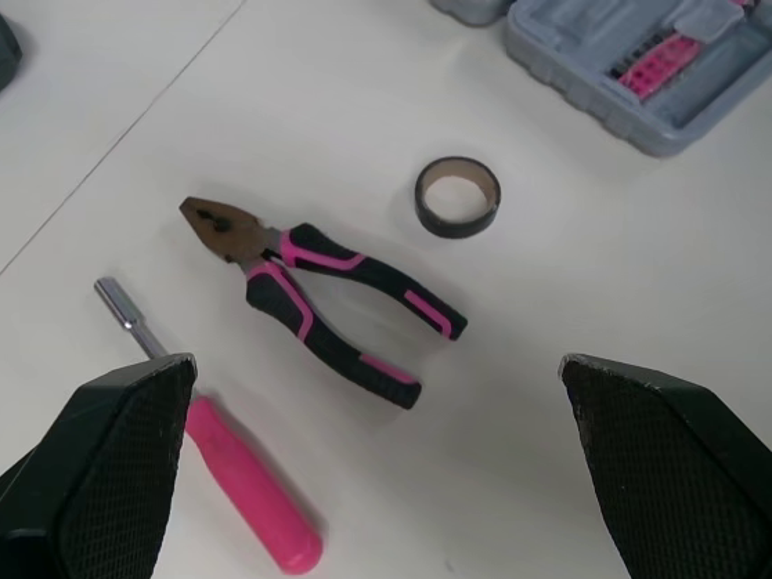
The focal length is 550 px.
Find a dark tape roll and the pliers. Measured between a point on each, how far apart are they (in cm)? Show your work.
Dark tape roll: at (450, 166), depth ≈ 27.6 cm
Pliers: at (233, 234), depth ≈ 27.0 cm
Gap across the image ≈ 11.5 cm
Depth gap = 27.6 - 27.0 = 0.6 cm
Distance = √(gap across the image² + depth gap²) = √(11.5² + 0.6²) = 11.5 cm
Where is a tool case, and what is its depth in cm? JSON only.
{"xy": [659, 69], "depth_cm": 27.1}
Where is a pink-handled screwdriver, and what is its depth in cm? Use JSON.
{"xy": [253, 491], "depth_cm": 22.3}
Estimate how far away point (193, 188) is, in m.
0.297
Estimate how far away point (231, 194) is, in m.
0.292
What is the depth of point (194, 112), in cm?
31.7
